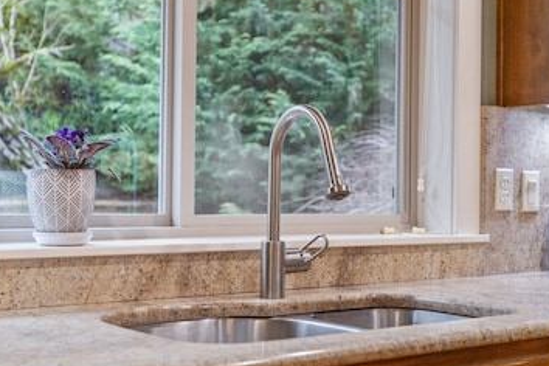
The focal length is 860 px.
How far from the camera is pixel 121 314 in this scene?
1558 mm

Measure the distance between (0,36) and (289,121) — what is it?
1.97 feet

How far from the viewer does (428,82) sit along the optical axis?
2333 millimetres

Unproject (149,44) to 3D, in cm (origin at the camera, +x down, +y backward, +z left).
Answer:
(-31, -195, 28)

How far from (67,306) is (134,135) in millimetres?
463

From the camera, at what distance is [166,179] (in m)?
1.96

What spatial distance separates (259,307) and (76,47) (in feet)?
2.22

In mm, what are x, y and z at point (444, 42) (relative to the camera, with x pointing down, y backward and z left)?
(-378, -2305, -458)

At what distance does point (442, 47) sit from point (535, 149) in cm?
42

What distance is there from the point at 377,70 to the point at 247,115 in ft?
1.51

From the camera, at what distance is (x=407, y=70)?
7.75ft

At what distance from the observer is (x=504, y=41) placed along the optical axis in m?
2.37

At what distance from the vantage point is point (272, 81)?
214 cm

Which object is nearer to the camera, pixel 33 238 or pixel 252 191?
pixel 33 238

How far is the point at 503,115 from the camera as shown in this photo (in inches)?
93.0

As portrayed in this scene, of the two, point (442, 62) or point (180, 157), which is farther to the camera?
point (442, 62)

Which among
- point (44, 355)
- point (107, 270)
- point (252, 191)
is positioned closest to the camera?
point (44, 355)

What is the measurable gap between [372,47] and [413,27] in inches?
5.3

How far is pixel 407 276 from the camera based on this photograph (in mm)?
2125

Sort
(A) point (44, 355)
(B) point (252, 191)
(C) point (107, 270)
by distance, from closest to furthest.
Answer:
1. (A) point (44, 355)
2. (C) point (107, 270)
3. (B) point (252, 191)

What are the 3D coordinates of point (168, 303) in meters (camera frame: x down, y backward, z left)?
(0.24, -1.69, 0.21)

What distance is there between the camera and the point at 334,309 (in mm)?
1814

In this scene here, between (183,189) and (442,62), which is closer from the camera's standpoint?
(183,189)
